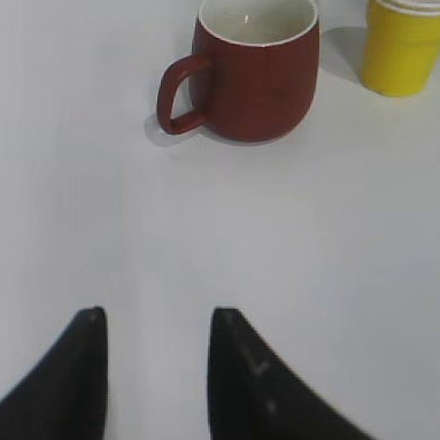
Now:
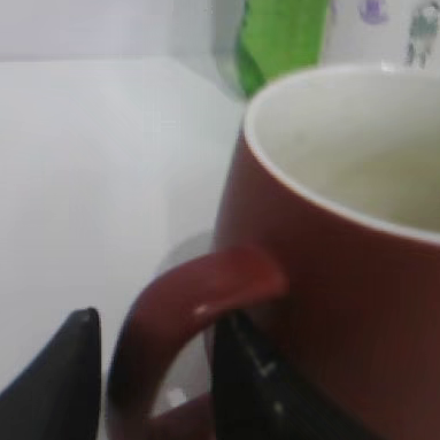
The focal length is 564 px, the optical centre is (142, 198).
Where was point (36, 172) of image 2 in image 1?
[105, 35]
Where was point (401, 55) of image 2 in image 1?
out of view
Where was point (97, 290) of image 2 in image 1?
[145, 87]
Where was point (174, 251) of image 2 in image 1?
hidden
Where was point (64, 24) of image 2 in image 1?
out of view
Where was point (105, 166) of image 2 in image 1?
[141, 29]
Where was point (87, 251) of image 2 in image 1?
[139, 71]
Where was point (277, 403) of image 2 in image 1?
on the gripper
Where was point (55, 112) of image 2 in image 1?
out of view
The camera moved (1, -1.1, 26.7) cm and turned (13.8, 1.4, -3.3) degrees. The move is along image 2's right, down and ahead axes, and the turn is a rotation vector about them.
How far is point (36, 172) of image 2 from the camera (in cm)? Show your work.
Same point in image 1: (105, 35)
Lens distortion: small
With the camera's turn undone = (105, 35) rotated by (-13.8, -1.4, 3.3) degrees = (98, 173)
Shift in x = 98 - 36 = 62 px
Pixels from centre = 98 - 142 = -44 px
Depth = (focal length × move right - pixels from centre × move ahead) / shift = (564 × 1 - (-44) × 26.7) / 62 = (564 - (-1174.8)) / 62 = 1738.8 / 62 = 28.0 cm
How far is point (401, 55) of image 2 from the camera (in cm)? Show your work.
Same point in image 1: out of view, so can't triangulate
Estimated depth ≈ 20.8 cm
